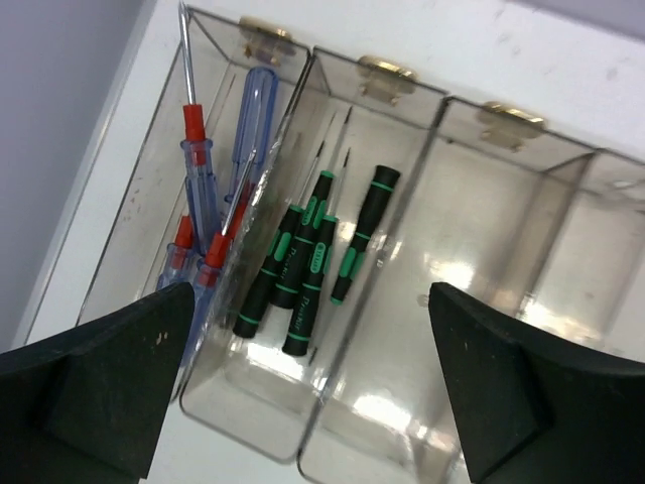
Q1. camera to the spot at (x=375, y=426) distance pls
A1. roughly 270 millimeters

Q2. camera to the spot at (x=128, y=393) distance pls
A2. roughly 101 millimeters

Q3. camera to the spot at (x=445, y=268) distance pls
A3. roughly 263 millimeters

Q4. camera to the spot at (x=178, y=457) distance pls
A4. roughly 293 millimeters

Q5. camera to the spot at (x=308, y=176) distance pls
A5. roughly 276 millimeters

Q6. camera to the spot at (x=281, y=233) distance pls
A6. roughly 270 millimeters

